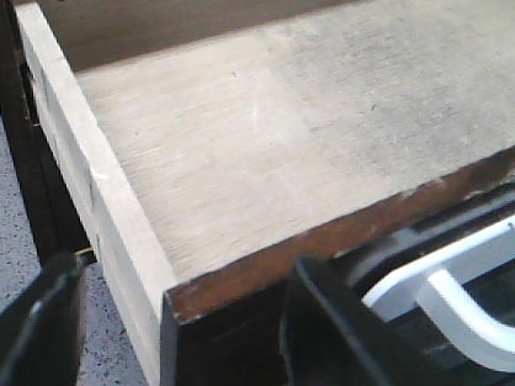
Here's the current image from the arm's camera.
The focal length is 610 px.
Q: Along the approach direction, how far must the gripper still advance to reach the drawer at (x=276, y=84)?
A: Approx. 19.3 centimeters
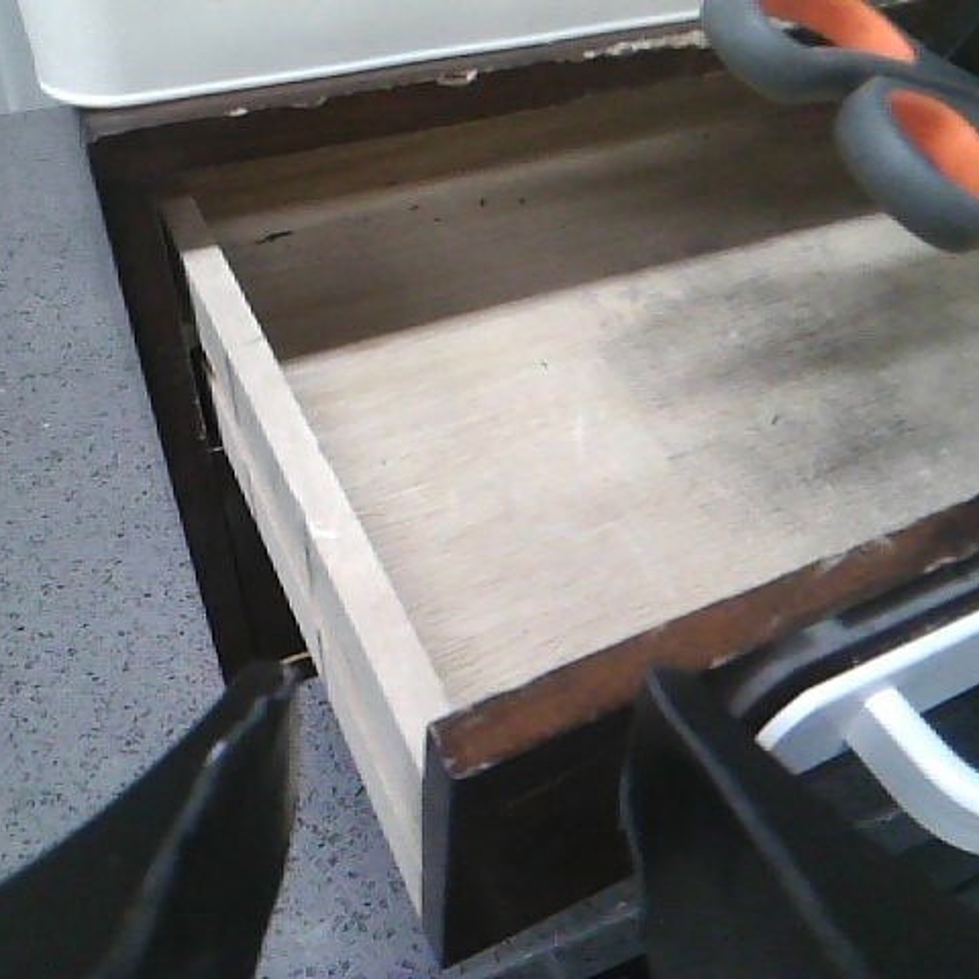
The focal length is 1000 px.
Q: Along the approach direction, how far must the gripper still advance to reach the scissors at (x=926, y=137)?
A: Approx. 13.3 centimeters
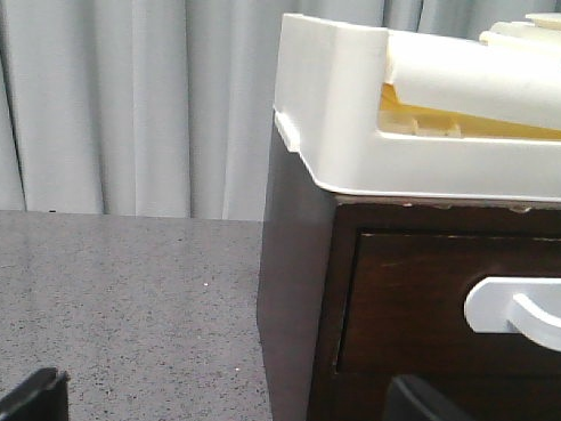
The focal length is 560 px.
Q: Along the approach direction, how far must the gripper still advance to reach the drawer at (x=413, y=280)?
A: Approx. 15.1 centimeters
